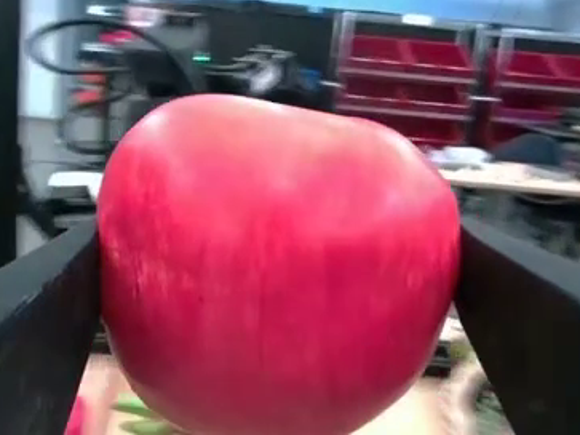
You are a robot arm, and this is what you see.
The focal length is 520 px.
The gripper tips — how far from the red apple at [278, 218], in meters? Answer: 0.030 m.
